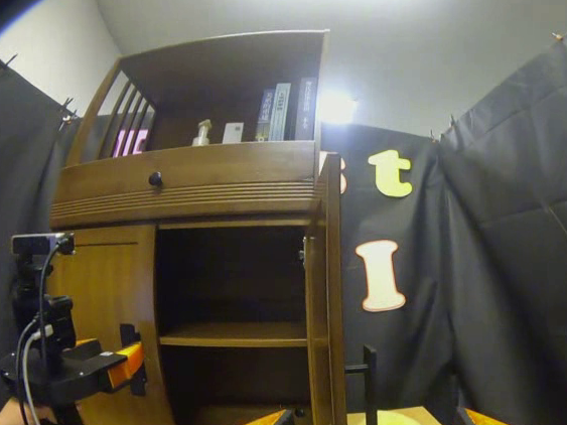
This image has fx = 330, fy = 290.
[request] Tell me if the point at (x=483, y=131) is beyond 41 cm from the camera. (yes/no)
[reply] Yes.
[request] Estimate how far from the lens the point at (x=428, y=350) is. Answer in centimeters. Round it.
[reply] 108
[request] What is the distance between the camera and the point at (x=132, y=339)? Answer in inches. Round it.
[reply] 18
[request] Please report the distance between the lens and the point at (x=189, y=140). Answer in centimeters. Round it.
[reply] 102
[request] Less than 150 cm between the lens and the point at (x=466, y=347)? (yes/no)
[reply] Yes.
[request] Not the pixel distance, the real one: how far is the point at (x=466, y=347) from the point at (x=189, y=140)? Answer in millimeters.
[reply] 1211
